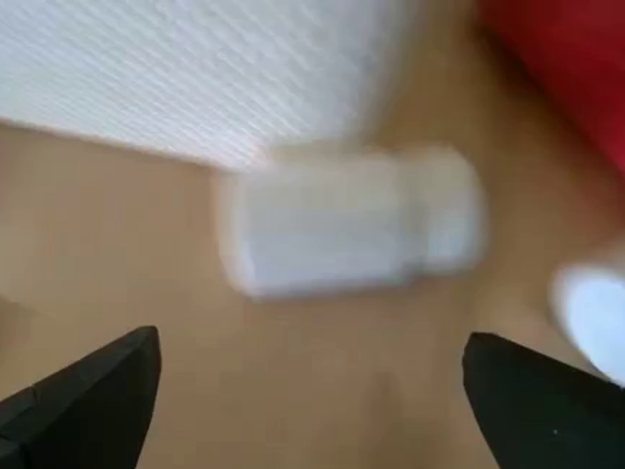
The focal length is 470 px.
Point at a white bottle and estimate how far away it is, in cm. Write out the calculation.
Position in the image: (341, 222)
Opposite edges: (343, 155), (359, 286)
Apparent size = sqrt((359 - 343)^2 + (286 - 155)^2) = 132 px
True size: about 4.5 cm
Distance = focal length * true size / apparent size = 470 * 4.5 / 132 = 16.0 cm
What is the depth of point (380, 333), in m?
0.16
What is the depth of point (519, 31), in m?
0.17
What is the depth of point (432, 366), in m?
0.16
